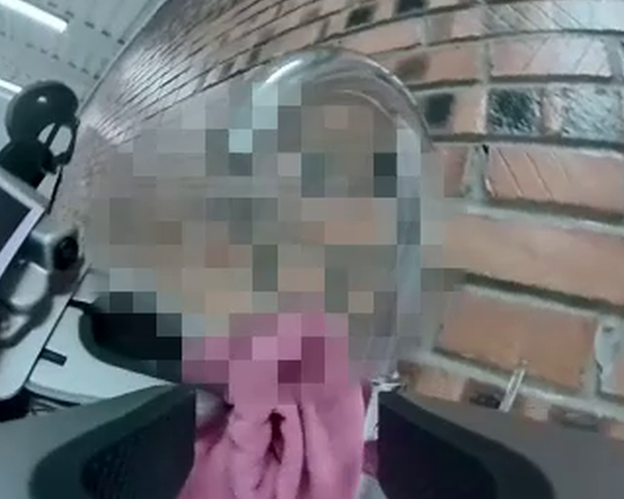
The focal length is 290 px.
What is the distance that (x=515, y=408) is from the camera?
6.94 inches

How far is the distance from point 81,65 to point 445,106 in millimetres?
4731

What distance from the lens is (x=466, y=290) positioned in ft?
0.717

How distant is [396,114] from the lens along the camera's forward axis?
0.135 meters

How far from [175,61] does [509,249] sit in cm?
105.2

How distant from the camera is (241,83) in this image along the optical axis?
0.501 metres

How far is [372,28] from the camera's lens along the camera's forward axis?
0.335 m

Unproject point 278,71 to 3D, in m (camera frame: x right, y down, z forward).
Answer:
(-0.011, -0.065, 0.098)

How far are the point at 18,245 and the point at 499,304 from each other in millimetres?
298

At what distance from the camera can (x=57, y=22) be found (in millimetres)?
1676

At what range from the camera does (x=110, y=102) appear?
1.508m

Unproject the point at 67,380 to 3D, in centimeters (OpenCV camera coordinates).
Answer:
(-10.8, 5.9, 10.0)

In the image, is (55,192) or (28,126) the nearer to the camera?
(28,126)

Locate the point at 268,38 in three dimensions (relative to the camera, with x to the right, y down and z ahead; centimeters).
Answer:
(-7.6, -40.1, 48.3)

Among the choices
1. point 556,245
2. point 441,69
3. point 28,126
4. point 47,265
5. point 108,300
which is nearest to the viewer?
point 47,265

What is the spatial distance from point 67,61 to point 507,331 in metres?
4.961

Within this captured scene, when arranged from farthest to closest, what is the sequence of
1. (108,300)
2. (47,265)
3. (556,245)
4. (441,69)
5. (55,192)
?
(55,192) > (441,69) > (556,245) > (108,300) > (47,265)

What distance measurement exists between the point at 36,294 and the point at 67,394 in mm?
50

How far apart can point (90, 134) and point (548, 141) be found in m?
2.427

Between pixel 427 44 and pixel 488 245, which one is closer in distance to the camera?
pixel 488 245

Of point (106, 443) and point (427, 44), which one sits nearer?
point (106, 443)

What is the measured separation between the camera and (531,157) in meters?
0.205

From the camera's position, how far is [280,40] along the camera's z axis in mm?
457
